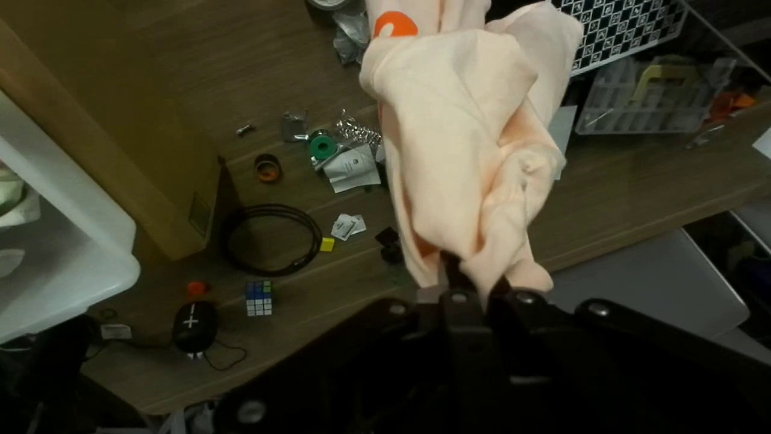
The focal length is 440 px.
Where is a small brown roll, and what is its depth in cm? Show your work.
Location: (267, 174)
Endpoints: (263, 153), (272, 183)
Apparent size = sqrt((272 - 263)**2 + (183 - 153)**2) = 31 px
True size ~ 6.3 cm
Distance = focal length * true size / apparent size = 440 * 6.3 / 31 = 89.4 cm
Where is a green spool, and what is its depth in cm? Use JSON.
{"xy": [322, 146], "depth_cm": 85.7}
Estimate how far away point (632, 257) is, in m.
1.318
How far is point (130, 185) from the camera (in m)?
0.548
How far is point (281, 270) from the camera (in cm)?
104.1
